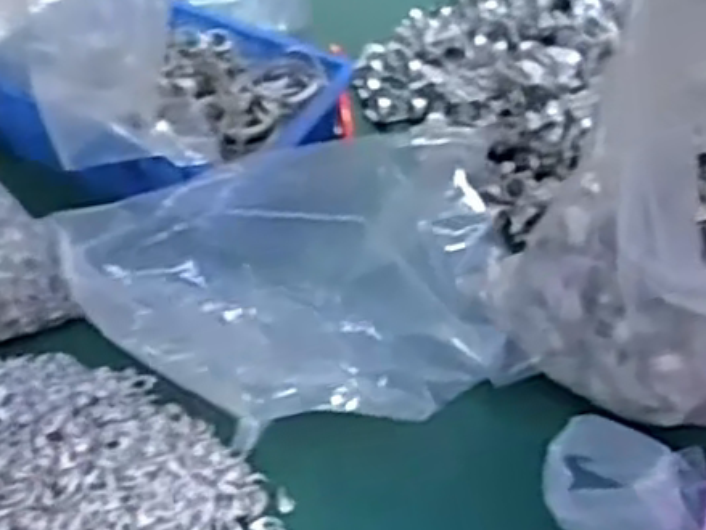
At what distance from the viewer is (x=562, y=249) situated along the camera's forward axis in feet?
2.490

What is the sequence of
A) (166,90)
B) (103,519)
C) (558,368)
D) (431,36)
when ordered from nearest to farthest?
(103,519) < (558,368) < (166,90) < (431,36)

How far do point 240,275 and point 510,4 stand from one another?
427 millimetres

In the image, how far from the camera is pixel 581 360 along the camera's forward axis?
2.503 feet

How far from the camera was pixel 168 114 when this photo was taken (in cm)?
91.8

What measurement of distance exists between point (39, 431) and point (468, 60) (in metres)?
0.537

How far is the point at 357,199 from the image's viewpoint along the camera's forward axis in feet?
2.696

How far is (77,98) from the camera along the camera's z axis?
2.789 ft

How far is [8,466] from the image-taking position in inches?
27.94

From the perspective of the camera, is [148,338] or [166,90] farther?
[166,90]

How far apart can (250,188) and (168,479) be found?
0.248 metres

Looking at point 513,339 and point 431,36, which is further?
point 431,36

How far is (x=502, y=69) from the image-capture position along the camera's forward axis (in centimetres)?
100.0

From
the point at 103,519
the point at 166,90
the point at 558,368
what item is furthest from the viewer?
the point at 166,90

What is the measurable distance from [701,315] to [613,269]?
6.1 centimetres

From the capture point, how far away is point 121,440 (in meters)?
0.729

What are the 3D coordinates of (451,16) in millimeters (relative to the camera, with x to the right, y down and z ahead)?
(95, -243, 1084)

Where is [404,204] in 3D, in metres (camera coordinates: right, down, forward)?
(0.038, -0.045, 0.821)

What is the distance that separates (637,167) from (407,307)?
0.241 metres

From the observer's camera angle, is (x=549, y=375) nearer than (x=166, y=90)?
Yes

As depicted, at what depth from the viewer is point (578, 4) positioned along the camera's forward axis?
3.579 feet

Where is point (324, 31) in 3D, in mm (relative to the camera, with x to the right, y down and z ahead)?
(-40, -312, 1467)

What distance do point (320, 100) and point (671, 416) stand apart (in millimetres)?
393
